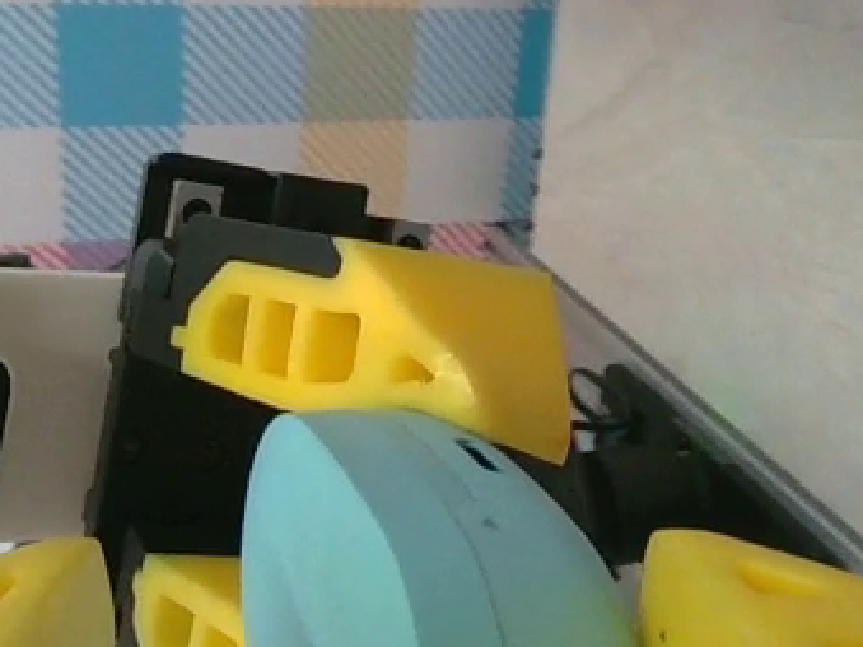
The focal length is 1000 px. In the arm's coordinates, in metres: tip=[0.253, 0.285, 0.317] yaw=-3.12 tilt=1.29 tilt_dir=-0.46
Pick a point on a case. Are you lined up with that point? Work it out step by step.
Case: pixel (444, 640)
Where the gripper would land if lowered straight down: (370, 587)
Error right in the image: about 0.010 m
Error up in the image: about -0.001 m
Image right, in the arm's axes = (cos(yaw), sin(yaw)) = (cos(-3.12), sin(-3.12)) = (-1.000, -0.022)
Image up, in the arm's axes = (-sin(yaw), cos(yaw)) = (0.022, -1.000)
Move = error right * image right + error up * image up = 0.010 * (-1.000, -0.022) + (-0.001) * (0.022, -1.000) = (-0.010, 0.001) m
New position = tip + move = (0.253, 0.285) + (-0.010, 0.001) = (0.243, 0.286) m
Length of the move = sqrt((-0.010)^2 + 0.001^2) = 0.010 m
Lined up (within 0.02 m)? 0.010 < 0.02, so yes
